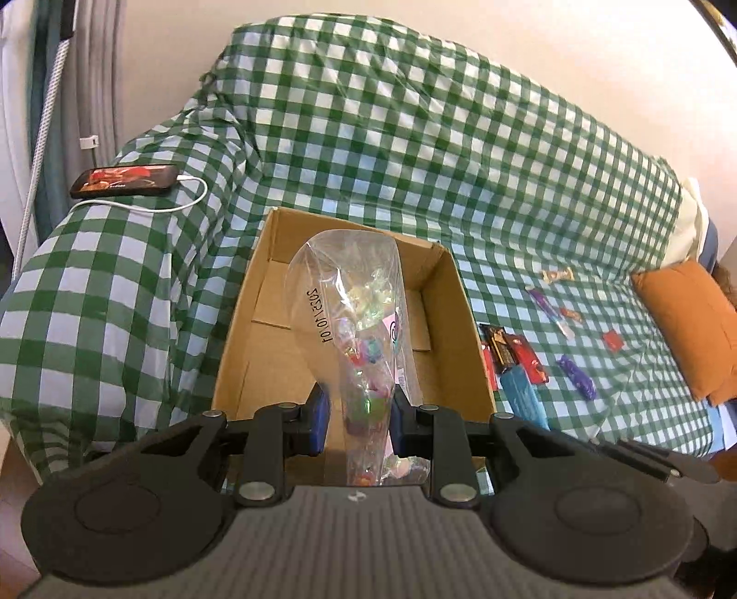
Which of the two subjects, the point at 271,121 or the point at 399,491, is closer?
the point at 399,491

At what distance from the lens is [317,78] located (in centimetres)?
59.6

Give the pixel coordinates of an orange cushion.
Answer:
(691, 323)

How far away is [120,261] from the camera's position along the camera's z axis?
306 mm

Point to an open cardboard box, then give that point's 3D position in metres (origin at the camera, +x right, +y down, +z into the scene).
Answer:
(272,277), at (-0.135, -0.048, 0.521)

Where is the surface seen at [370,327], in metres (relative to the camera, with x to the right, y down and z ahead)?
(0.004, 0.008, 0.136)

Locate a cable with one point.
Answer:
(170, 210)

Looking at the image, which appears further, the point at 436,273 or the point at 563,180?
the point at 563,180

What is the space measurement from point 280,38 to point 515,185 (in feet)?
2.137

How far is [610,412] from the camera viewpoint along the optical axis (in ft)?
1.749

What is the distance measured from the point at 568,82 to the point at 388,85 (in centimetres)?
58.0

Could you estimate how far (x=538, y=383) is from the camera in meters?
0.549

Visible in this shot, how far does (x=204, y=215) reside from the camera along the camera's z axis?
46.8cm

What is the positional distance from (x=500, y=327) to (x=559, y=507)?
2.002ft

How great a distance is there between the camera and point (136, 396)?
0.292m

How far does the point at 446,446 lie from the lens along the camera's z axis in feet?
0.260

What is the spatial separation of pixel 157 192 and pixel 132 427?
11.61 inches

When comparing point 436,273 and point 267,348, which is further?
point 436,273

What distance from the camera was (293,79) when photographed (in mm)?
591

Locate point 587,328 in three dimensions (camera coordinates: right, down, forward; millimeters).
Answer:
(569, 50, 716)
